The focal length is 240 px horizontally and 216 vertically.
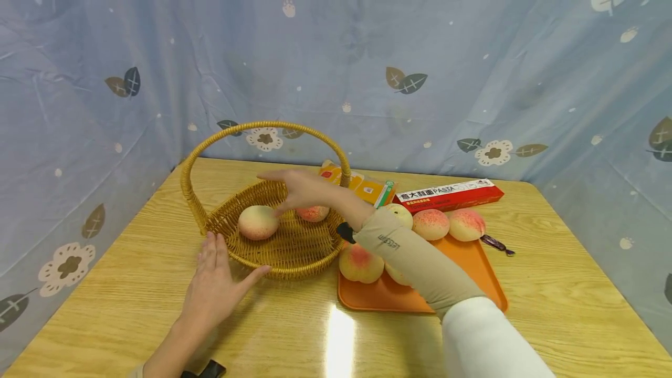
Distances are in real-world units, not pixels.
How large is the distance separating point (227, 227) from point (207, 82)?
36.3cm

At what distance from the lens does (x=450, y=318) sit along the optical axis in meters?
0.26

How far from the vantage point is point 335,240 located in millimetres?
509

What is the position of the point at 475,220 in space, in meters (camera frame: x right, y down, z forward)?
(0.282, 0.069, 0.491)

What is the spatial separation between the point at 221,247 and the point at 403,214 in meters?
0.34

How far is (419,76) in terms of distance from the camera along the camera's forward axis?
0.52 metres

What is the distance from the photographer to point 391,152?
0.67m

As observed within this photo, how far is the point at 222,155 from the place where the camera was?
696mm

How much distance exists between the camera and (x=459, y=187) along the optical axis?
24.51 inches

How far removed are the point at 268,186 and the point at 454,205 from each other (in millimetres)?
439

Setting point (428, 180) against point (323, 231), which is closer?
point (323, 231)

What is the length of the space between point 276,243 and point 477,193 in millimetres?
503

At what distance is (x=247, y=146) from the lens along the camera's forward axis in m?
0.67

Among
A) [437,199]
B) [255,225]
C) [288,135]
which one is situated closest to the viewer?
[255,225]

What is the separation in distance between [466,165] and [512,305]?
1.327ft

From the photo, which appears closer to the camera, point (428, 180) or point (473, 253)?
point (473, 253)

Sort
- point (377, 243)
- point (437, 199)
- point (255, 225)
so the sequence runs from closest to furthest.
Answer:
point (377, 243) < point (255, 225) < point (437, 199)

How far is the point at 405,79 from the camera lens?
0.52 m

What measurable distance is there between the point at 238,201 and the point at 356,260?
0.27 m

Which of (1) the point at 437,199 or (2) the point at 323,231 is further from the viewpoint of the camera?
(1) the point at 437,199

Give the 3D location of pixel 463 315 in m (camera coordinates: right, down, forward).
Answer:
(0.130, 0.142, 0.248)

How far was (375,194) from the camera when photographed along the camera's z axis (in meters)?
0.58

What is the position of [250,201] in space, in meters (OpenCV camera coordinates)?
(-0.184, 0.030, 0.535)
